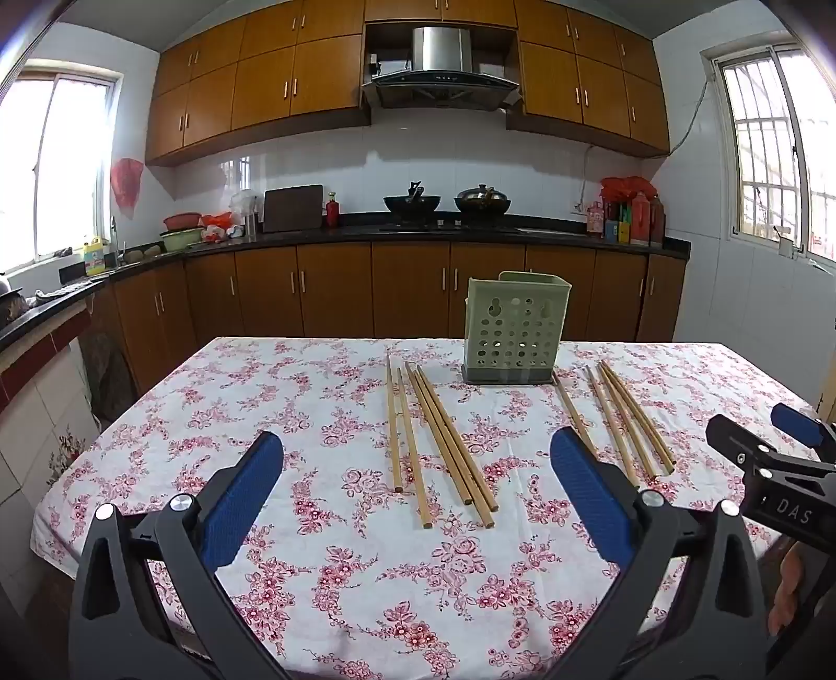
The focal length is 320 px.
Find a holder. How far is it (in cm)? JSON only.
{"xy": [514, 335], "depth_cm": 40.7}
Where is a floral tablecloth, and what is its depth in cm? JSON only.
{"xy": [314, 407], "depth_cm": 37.5}
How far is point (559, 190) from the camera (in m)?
1.90
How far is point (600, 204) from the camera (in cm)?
186.1
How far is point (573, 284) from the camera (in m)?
1.57
